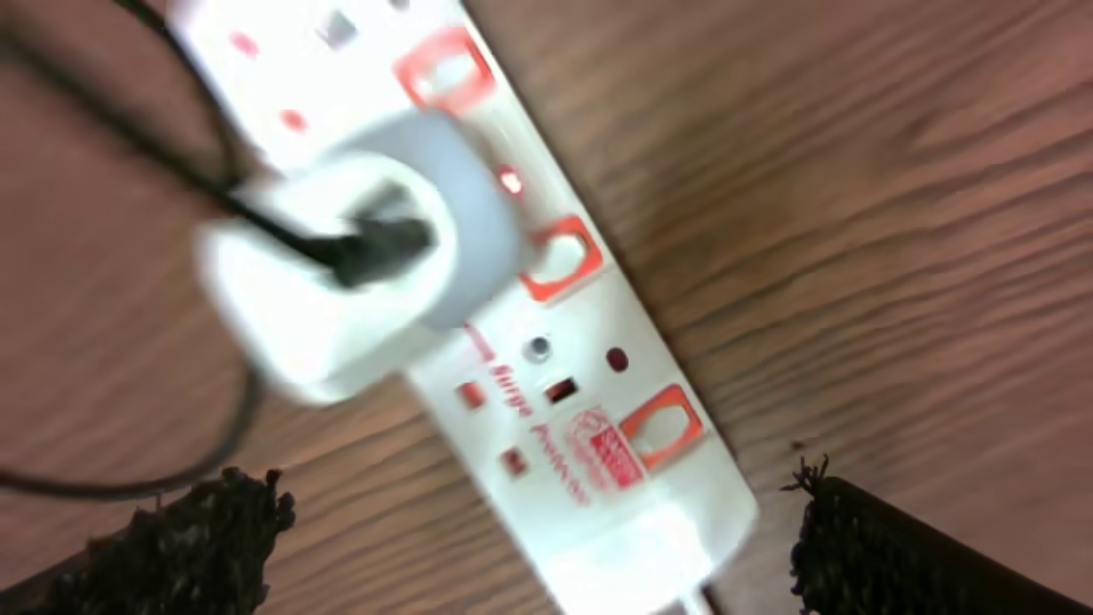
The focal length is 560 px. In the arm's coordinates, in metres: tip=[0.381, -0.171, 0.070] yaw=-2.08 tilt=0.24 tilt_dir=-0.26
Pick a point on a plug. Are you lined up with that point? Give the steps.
Plug: at (350, 257)
Going straight down, the gripper lands at: (554, 394)
Gap right in the image: about -0.031 m
Gap up in the image: about 0.042 m
Image right, in the arm's axes = (cos(yaw), sin(yaw)) = (cos(-2.08), sin(-2.08)) = (-0.487, -0.873)
Image up, in the arm's axes = (-sin(yaw), cos(yaw)) = (0.873, -0.487)
Move = gap right * image right + gap up * image up = -0.031 * (-0.487, -0.873) + 0.042 * (0.873, -0.487) = (0.052, 0.007) m
Goal = tip + move = (0.381, -0.171) + (0.052, 0.007) = (0.433, -0.164) m
Length of the move = sqrt(0.052^2 + 0.007^2) = 0.052 m
Lined up (within 0.02 m)? 0.052 >= 0.02, so no
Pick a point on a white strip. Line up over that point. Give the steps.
White strip: at (581, 426)
Going straight down, the gripper lands at: (554, 394)
Gap right in the image: about 0.008 m
Gap up in the image: about -0.008 m
Image right, in the arm's axes = (cos(yaw), sin(yaw)) = (cos(-2.08), sin(-2.08)) = (-0.487, -0.873)
Image up, in the arm's axes = (-sin(yaw), cos(yaw)) = (0.873, -0.487)
Move = gap right * image right + gap up * image up = 0.008 * (-0.487, -0.873) + (-0.008) * (0.873, -0.487) = (-0.011, -0.003) m
Goal = tip + move = (0.381, -0.171) + (-0.011, -0.003) = (0.370, -0.174) m
Length of the move = sqrt((-0.011)^2 + (-0.003)^2) = 0.011 m
Lined up before the move (within 0.02 m)? 0.011 < 0.02, so yes
